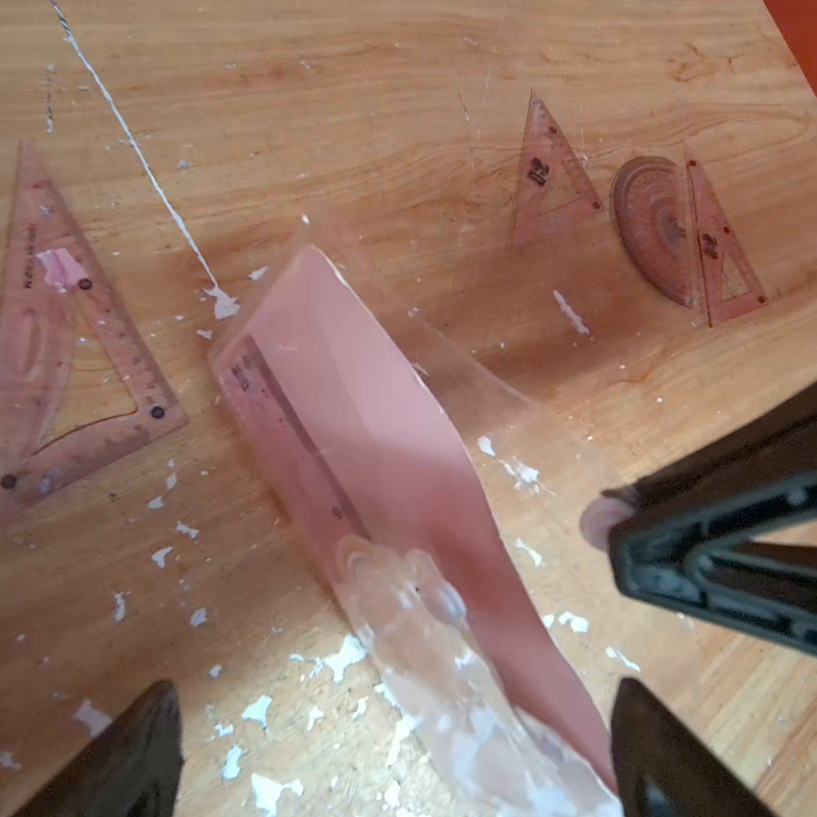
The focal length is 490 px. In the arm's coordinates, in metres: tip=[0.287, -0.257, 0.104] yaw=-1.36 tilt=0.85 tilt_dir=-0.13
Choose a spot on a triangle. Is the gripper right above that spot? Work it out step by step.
Triangle: at (59, 303)
Going straight down, the gripper lands at: (304, 657)
Gap right in the picture ~ -0.094 m
Gap up in the picture ~ 0.111 m
Picture right, in the arm's axes = (cos(yaw), sin(yaw)) = (cos(-1.36), sin(-1.36)) = (0.209, -0.978)
Picture up, in the arm's axes = (-sin(yaw), cos(yaw)) = (0.978, 0.209)
Move = gap right * picture right + gap up * picture up = -0.094 * (0.209, -0.978) + 0.111 * (0.978, 0.209) = (0.089, 0.115) m
New position = tip + move = (0.287, -0.257) + (0.089, 0.115) = (0.376, -0.142) m
Distance to move = sqrt(0.089**2 + 0.115**2) = 0.145 m
Lined up (within 0.02 m)? 0.145 >= 0.02, so no
